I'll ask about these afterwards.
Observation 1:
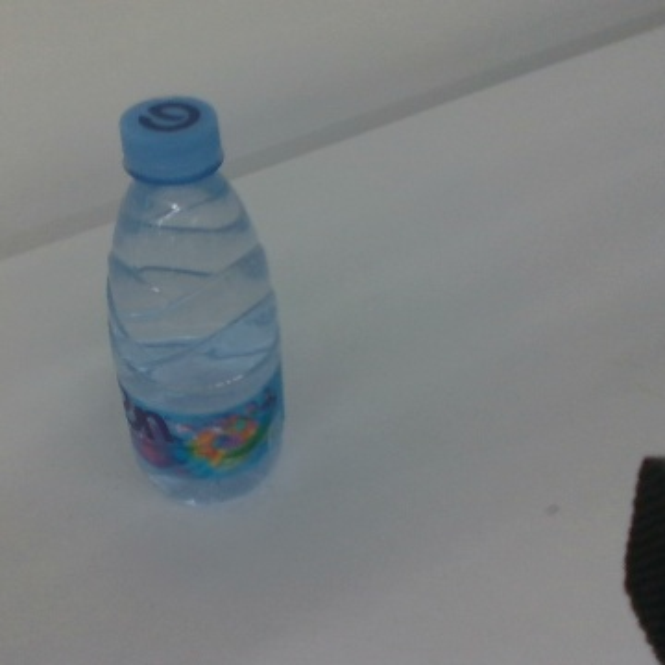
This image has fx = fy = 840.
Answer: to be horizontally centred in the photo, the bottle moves right.
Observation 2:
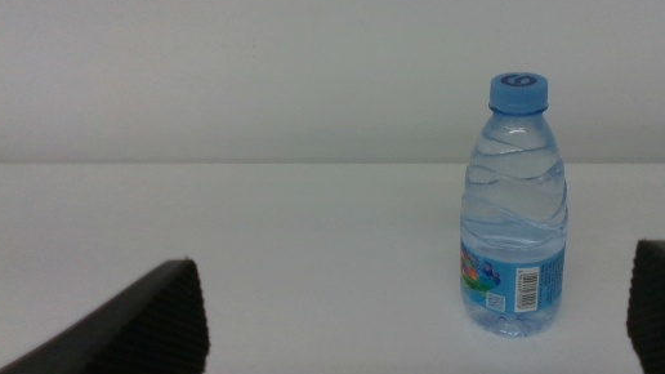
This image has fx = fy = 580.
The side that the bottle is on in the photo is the right.
